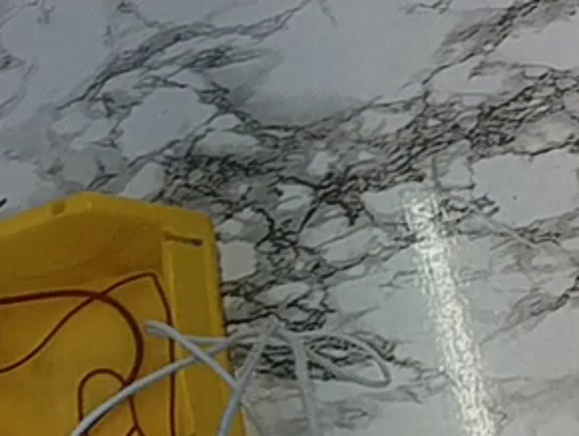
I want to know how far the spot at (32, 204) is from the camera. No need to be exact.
Looks like 38 centimetres.

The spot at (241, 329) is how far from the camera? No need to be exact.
Approximately 33 centimetres.

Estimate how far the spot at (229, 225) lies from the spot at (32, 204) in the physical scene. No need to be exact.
Best guess: 12 centimetres.

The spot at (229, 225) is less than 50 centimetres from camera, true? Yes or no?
yes

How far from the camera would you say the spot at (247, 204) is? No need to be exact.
Its depth is about 35 centimetres.

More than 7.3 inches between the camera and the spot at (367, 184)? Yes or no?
yes

